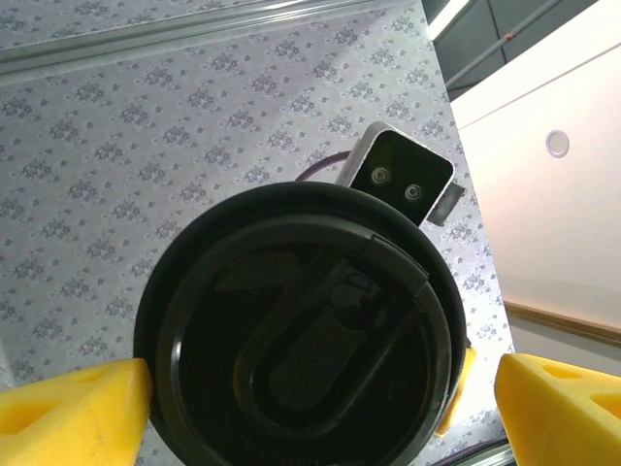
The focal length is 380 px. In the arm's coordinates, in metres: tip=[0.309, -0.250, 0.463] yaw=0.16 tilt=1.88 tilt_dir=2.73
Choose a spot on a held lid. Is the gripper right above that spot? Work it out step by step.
Held lid: at (310, 359)
Spot straight below the gripper: (320, 376)
Gap right in the image ≈ -0.004 m
Gap up in the image ≈ -0.004 m
Image right, in the arm's axes = (cos(yaw), sin(yaw)) = (cos(0.16), sin(0.16)) = (0.987, 0.159)
Image up, in the arm's axes = (-sin(yaw), cos(yaw)) = (-0.159, 0.987)
Move = gap right × image right + gap up × image up = -0.004 × (0.987, 0.159) + (-0.004) × (-0.159, 0.987) = (-0.003, -0.005) m
New position = tip + move = (0.309, -0.250) + (-0.003, -0.005) = (0.306, -0.255) m
Distance to move = √((-0.003)² + (-0.005)²) = 0.006 m
Lined up (within 0.02 m)? 0.006 < 0.02, so yes
